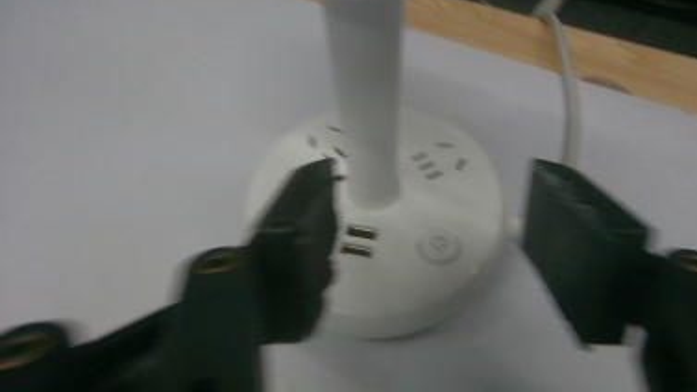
Give your best guess for how wide the round button is. [cm] Format: JSON
=> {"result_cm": 1.6}
